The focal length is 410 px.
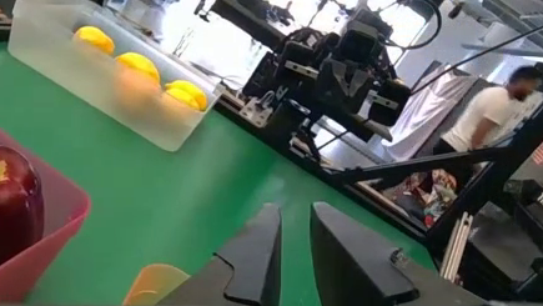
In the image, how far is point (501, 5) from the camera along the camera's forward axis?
14.765ft

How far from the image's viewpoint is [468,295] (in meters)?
0.06

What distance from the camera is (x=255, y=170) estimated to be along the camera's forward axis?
602 millimetres

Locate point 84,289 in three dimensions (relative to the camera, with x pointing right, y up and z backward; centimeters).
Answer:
(-12.5, -9.1, -26.4)

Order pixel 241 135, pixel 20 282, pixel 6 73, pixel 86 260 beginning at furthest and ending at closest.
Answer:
1. pixel 241 135
2. pixel 6 73
3. pixel 86 260
4. pixel 20 282

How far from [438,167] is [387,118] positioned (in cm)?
28.0

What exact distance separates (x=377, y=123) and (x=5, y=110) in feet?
1.57

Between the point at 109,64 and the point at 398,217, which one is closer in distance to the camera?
the point at 109,64

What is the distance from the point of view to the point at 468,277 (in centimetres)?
79.0

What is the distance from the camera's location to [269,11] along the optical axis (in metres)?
1.54

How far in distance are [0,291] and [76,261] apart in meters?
0.09

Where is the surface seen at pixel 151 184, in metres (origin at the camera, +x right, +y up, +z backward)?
(-0.123, -0.032, -0.409)

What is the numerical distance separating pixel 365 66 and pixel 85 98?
1.221 feet

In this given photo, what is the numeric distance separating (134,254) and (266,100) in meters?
0.54

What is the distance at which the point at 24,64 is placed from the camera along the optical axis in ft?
1.54

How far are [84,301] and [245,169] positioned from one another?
34.9cm

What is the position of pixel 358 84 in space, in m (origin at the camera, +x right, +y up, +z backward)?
(0.120, 0.095, -0.564)

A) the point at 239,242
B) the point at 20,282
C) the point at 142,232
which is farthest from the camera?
the point at 142,232

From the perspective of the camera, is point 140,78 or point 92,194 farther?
point 140,78

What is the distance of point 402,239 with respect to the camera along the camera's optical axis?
2.561 ft

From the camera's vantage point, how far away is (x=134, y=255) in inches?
12.37

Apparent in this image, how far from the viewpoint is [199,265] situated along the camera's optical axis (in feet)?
1.14

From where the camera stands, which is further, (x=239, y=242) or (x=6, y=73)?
(x=6, y=73)
